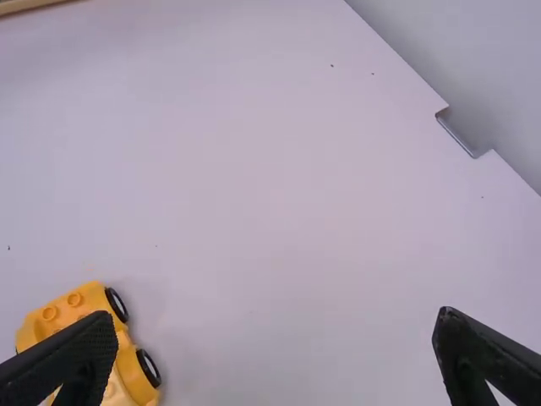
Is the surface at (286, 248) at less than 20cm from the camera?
No

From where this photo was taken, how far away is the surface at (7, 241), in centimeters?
That's 25.2cm.

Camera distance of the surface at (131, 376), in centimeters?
The surface at (131, 376) sits about 20.1cm away.

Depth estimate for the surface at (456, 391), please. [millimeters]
That's 83mm.

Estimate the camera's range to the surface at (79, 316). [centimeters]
Close to 21.7cm.

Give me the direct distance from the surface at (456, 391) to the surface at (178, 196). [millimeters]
About 245mm, straight-line.

